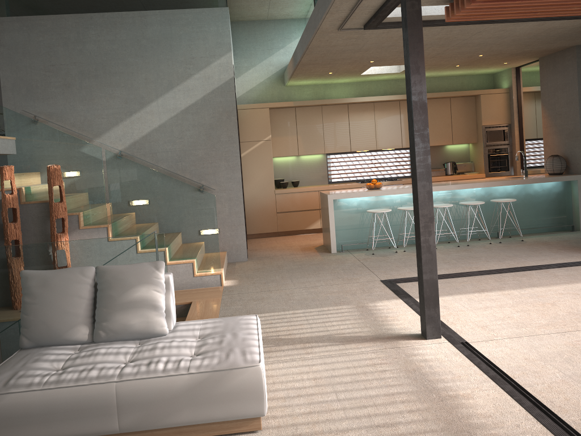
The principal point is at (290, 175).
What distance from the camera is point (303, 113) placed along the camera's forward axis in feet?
32.3

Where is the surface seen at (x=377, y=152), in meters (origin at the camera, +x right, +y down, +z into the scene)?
(1.83, -0.49, 10.56)

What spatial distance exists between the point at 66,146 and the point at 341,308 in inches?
147

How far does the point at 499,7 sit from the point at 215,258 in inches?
163

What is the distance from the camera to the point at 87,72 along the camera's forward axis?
726 cm

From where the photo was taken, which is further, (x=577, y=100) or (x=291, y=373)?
(x=577, y=100)

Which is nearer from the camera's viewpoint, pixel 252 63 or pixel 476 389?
pixel 476 389

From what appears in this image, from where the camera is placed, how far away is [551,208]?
8.15 meters

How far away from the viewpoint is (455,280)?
5.72 meters

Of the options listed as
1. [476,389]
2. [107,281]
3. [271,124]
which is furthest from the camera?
[271,124]

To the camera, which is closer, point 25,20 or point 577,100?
point 25,20

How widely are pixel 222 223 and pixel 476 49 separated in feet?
15.4

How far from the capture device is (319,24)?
5549mm

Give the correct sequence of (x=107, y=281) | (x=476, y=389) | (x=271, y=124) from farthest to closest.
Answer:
(x=271, y=124) > (x=107, y=281) > (x=476, y=389)

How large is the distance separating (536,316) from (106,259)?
367cm

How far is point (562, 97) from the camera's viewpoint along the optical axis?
27.4 feet

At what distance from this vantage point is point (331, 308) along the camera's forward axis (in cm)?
493

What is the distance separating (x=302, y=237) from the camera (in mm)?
9357

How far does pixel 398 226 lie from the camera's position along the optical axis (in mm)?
7927

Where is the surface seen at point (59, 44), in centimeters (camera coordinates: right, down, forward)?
(-333, -189, 721)

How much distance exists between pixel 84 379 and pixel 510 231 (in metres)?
6.93

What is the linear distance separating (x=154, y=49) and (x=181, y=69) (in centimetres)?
49

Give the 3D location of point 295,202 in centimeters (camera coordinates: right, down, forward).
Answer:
(9, 51, 965)
